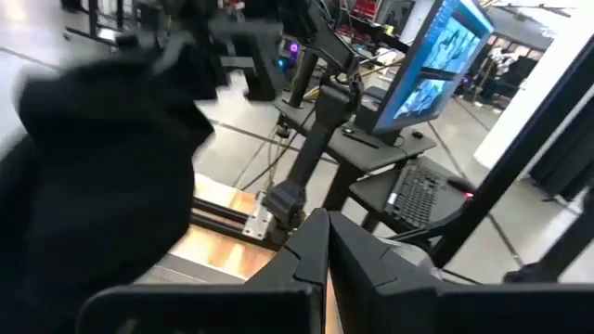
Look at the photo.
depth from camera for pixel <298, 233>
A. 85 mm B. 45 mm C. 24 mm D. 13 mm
A

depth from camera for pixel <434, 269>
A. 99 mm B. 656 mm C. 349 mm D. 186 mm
B

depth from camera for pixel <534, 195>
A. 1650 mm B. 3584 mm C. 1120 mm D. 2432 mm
B

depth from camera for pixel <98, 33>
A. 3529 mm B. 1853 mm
A

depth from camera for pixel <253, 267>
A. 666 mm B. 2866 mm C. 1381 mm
A

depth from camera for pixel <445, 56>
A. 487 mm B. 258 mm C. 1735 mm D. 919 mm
D

